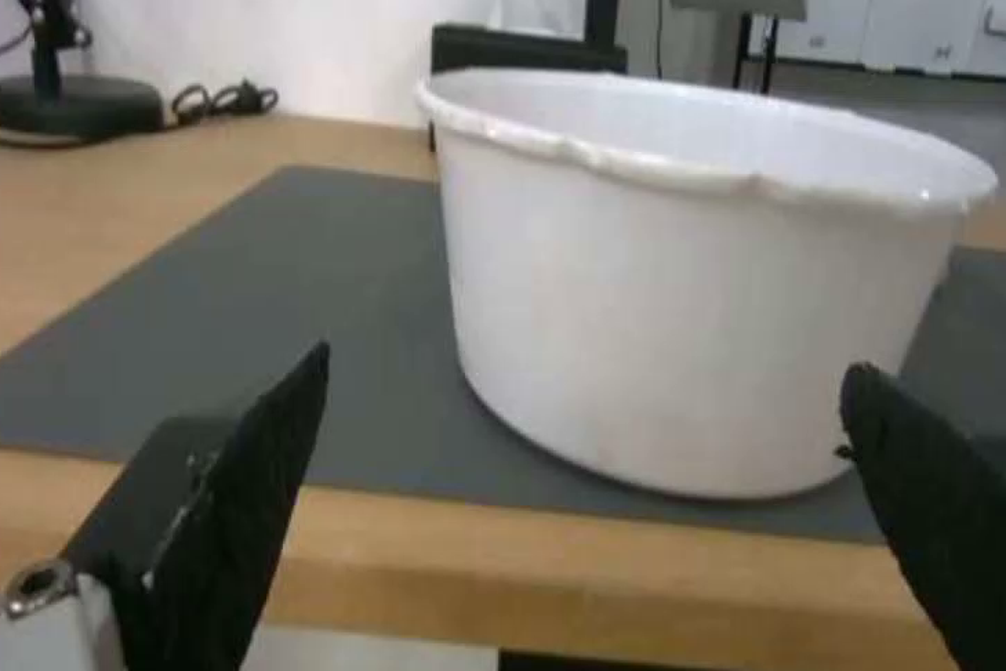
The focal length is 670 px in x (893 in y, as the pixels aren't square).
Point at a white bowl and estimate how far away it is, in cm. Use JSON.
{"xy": [676, 257], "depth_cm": 20.0}
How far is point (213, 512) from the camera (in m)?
0.089
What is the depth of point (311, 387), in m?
0.119
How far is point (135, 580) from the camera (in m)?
0.075
